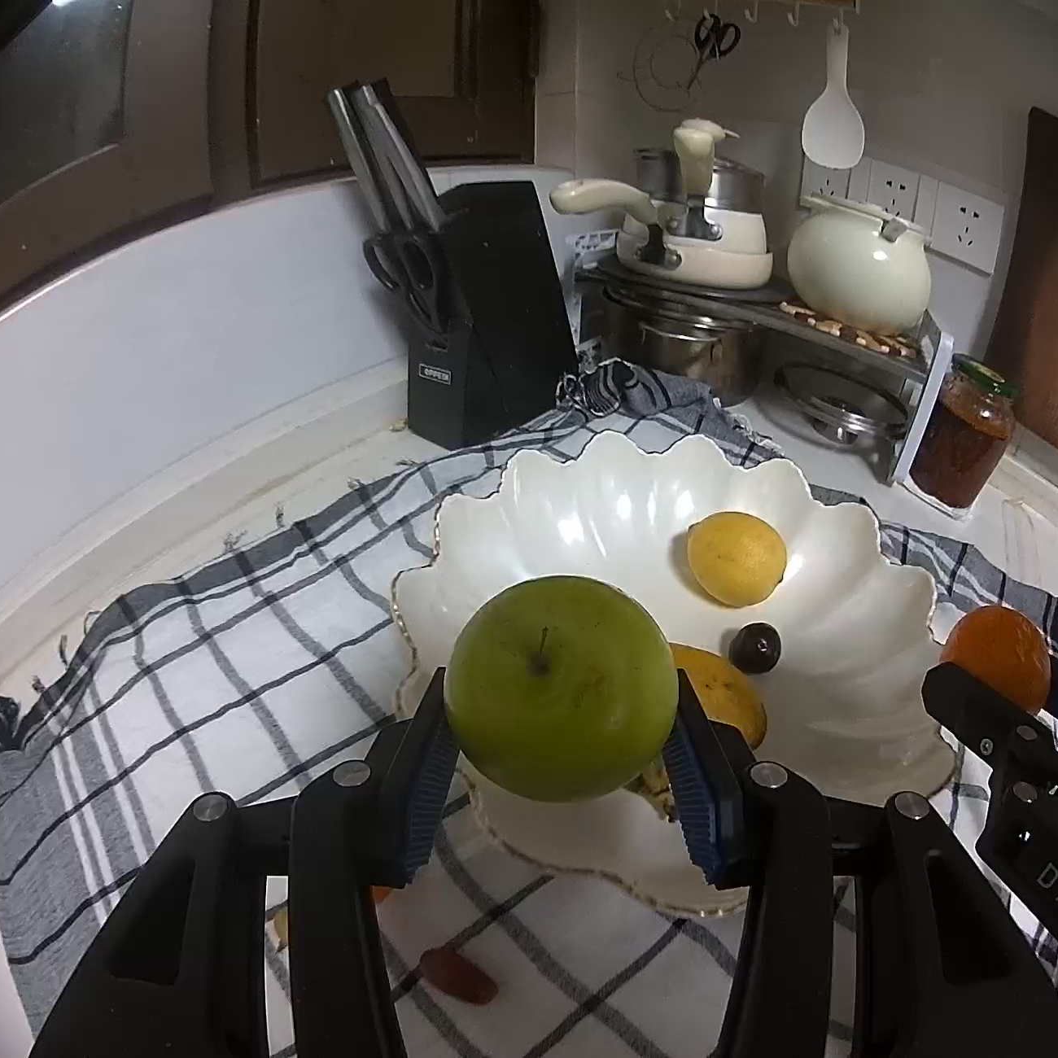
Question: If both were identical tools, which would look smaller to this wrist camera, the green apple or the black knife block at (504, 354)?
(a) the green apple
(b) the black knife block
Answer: (b)

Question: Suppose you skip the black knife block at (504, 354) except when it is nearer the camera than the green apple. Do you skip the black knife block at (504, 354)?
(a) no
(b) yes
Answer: (b)

